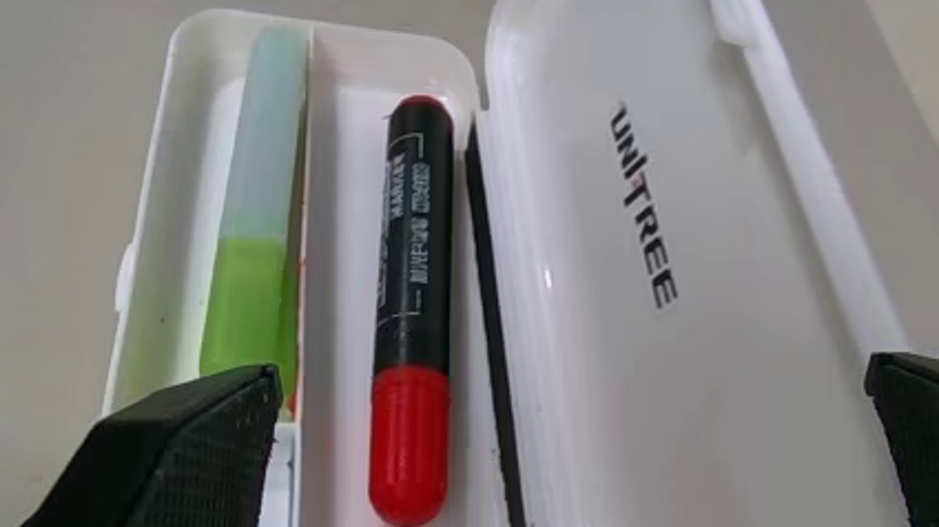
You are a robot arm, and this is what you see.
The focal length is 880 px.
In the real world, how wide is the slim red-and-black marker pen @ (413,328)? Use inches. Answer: Probably around 0.7 in.
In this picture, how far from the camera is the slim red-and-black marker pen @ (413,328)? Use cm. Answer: Its depth is about 19.9 cm.
